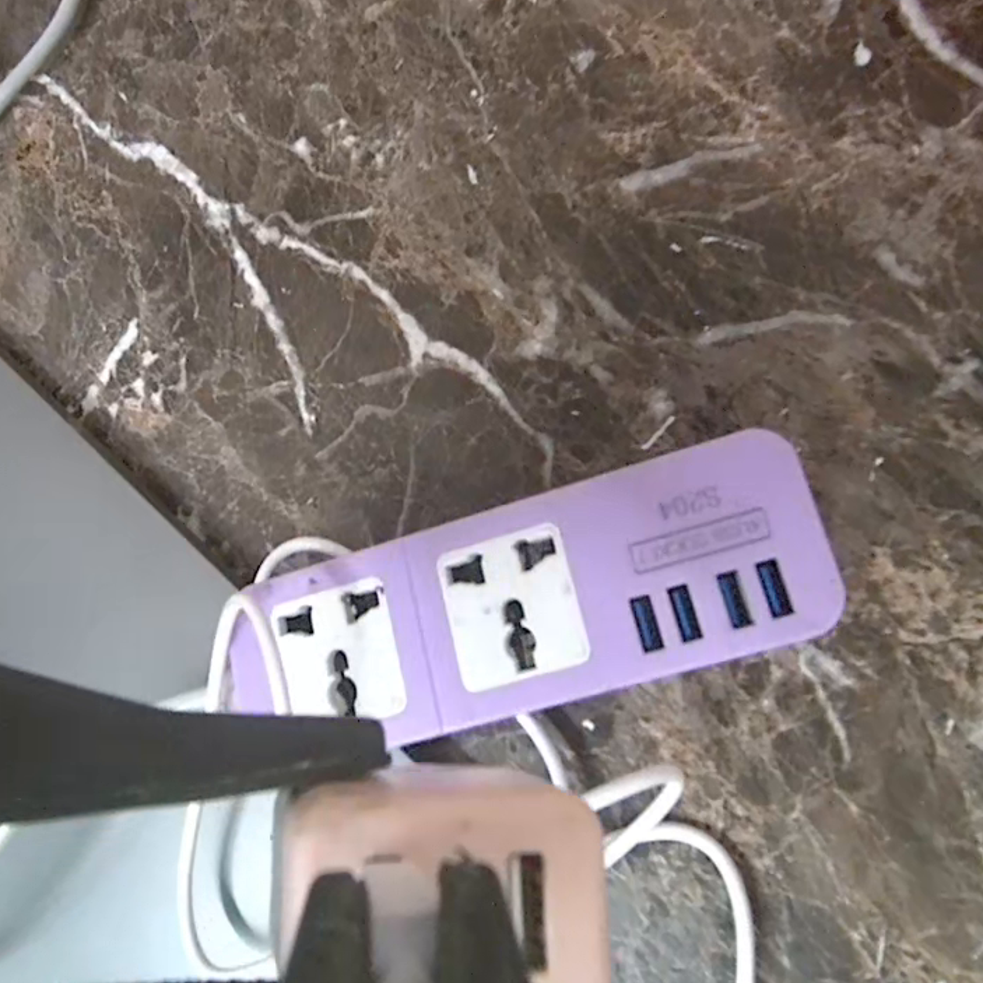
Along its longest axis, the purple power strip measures 0.143 meters.
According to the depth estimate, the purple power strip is 0.234 meters from the camera.
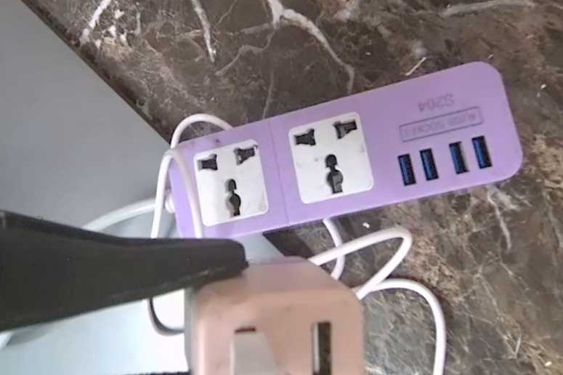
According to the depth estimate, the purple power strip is 0.212 meters from the camera.
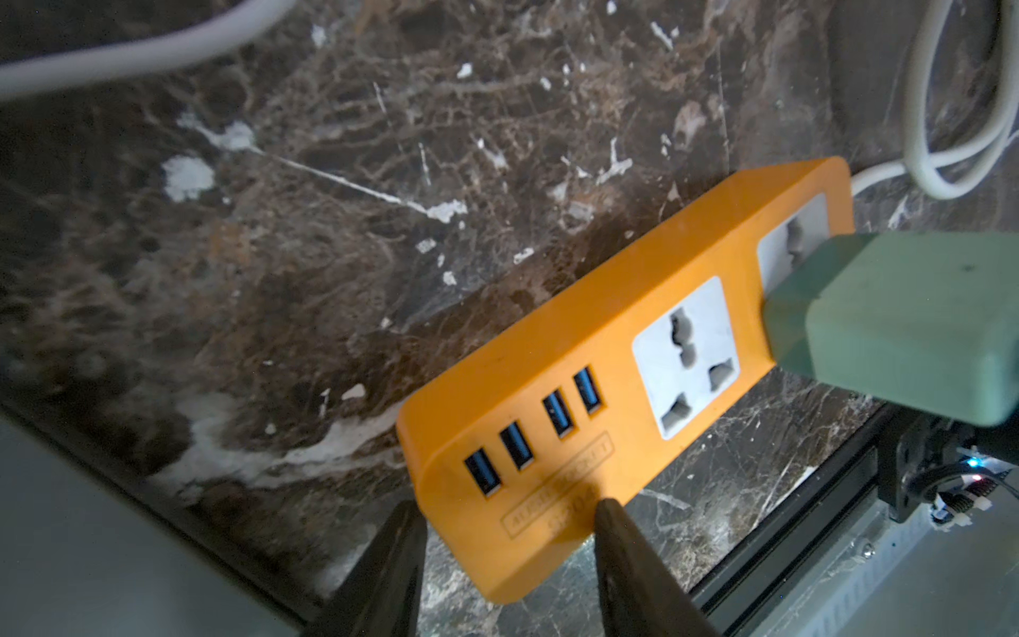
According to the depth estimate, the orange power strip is 0.085 meters from the camera.
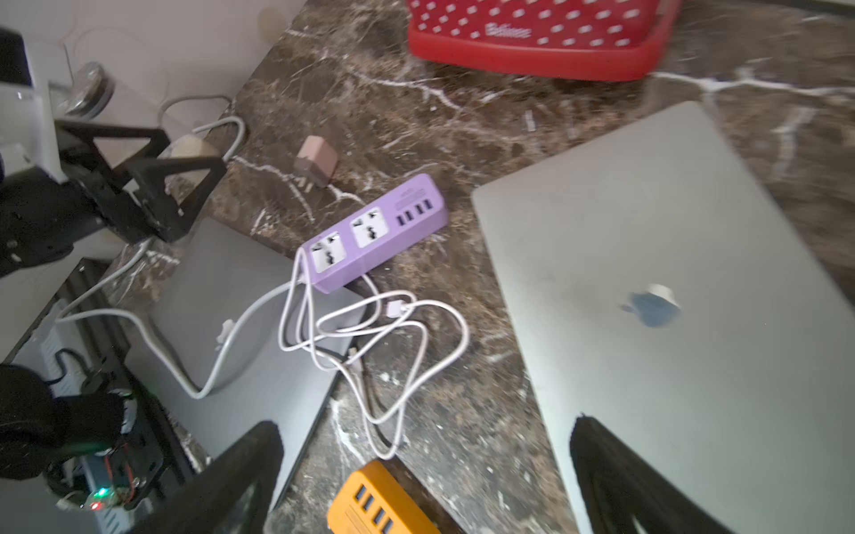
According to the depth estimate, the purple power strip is 0.304 meters from the camera.
